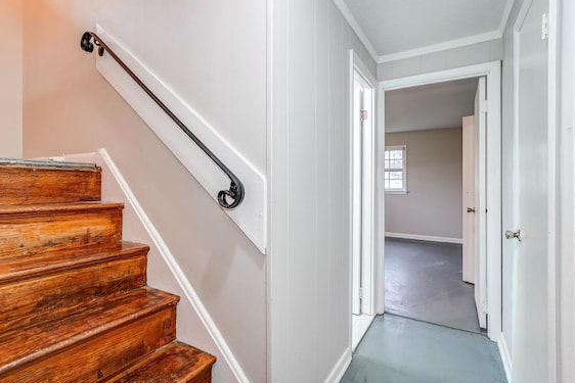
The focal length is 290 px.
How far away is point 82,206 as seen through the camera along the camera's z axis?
1.29 m

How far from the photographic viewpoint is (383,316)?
2.53m

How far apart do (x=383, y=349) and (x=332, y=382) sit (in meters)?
0.58

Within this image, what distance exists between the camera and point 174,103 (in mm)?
1308

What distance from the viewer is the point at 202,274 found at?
1.26 m

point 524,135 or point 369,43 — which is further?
point 369,43

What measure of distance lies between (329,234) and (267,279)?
604 millimetres

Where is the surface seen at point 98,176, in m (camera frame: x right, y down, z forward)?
(-1.07, -0.09, 1.61)

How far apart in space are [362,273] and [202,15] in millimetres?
2172

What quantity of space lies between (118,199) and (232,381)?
1057mm

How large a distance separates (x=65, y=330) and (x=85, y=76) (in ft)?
4.75

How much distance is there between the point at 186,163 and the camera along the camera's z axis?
4.15 ft

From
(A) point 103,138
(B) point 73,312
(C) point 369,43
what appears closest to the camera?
(B) point 73,312

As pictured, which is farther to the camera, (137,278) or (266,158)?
(137,278)

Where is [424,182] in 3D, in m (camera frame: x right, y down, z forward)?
(2.86, -0.19, 6.23)

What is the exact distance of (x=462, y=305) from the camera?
2763 mm

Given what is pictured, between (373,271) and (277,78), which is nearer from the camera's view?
(277,78)

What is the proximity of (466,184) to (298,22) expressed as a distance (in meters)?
2.79

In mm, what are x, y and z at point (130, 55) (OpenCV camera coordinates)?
(-798, -689, 1463)

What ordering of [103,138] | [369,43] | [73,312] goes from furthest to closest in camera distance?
1. [369,43]
2. [103,138]
3. [73,312]

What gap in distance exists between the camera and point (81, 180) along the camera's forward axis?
1536 millimetres

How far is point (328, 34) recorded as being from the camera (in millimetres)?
1599

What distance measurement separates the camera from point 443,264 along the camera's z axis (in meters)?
4.29
